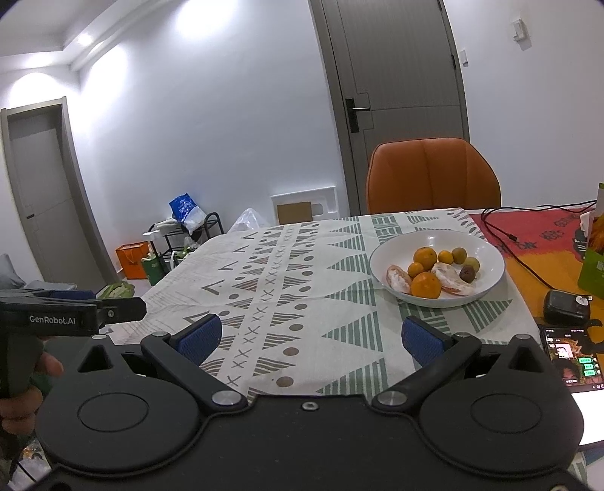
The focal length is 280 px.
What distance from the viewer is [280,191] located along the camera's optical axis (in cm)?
196.0

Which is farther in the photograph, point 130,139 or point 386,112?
point 130,139

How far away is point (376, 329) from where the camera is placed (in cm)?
33.3

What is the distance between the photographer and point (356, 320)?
0.356 meters

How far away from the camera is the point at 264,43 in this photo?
4.958ft

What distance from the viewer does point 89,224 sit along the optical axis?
2123 millimetres

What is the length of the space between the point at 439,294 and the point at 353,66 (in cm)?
170.2

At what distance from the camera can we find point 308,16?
1.389m

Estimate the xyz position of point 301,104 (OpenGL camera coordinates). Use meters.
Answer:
(-0.056, 0.955, -1.677)

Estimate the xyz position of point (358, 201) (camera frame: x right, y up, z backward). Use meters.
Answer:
(0.326, 0.330, -1.893)

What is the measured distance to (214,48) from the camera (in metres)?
1.554

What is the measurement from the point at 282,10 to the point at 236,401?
6.974ft

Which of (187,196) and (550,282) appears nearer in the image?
(550,282)

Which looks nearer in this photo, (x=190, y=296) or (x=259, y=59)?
(x=190, y=296)

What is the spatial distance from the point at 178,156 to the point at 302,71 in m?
1.134

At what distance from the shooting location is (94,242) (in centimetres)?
220.3

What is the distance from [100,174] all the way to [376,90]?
253.5 cm

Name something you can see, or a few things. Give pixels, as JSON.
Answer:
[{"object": "white bowl", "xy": [487, 281]}, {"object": "lit phone", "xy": [572, 357]}, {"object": "small black box", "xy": [566, 308]}]
